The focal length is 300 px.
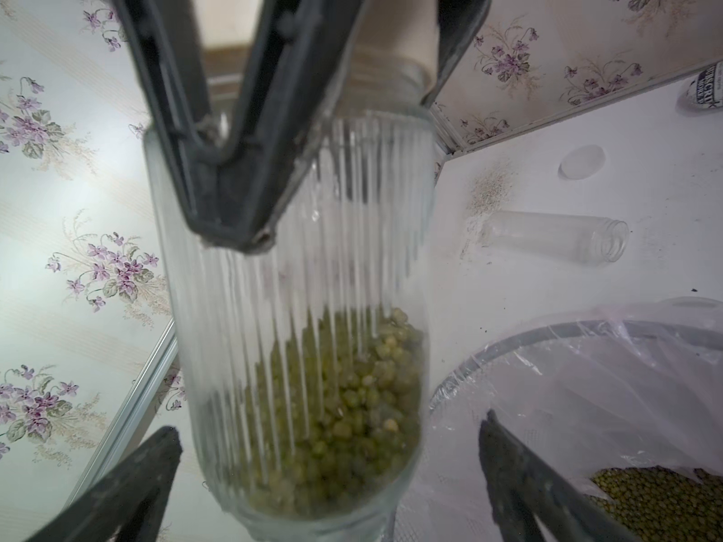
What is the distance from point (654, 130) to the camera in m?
0.496

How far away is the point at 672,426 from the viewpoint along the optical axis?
0.644ft

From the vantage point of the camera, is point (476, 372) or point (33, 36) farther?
point (33, 36)

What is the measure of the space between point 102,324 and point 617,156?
2.754ft

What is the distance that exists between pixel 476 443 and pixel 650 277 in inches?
14.18

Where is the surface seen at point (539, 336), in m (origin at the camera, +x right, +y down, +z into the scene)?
(0.102, 0.036, 0.189)

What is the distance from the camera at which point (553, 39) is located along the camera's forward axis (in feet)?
1.995

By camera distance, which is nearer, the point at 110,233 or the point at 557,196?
the point at 110,233

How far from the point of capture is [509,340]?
195mm

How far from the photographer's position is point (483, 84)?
729 mm

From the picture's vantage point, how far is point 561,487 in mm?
73

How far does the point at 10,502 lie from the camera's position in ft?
1.195

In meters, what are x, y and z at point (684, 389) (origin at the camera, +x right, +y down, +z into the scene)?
(0.158, 0.055, 0.169)

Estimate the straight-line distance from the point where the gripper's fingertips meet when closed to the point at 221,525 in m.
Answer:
0.623

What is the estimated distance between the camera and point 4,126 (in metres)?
0.376

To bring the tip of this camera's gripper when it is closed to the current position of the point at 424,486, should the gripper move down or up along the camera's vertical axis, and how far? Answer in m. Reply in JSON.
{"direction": "down", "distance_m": 0.077}

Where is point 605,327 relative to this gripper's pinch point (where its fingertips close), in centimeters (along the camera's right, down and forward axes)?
(13.2, -2.3, 7.2)

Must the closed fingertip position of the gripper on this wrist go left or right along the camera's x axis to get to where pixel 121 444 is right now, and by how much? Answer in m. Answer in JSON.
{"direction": "left", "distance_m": 0.354}

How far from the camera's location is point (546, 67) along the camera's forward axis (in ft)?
2.133

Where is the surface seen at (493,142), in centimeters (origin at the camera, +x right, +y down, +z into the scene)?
(31.5, -29.6, 77.8)

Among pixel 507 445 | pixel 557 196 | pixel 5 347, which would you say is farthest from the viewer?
pixel 557 196

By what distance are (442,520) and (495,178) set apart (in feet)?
2.081

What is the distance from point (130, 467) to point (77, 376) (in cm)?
51.8

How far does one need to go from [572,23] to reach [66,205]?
2.930 ft

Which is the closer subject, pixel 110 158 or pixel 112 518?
pixel 112 518

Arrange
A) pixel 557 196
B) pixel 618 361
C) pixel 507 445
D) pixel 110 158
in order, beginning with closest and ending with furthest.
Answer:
pixel 507 445
pixel 618 361
pixel 110 158
pixel 557 196

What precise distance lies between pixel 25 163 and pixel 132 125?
0.505 feet
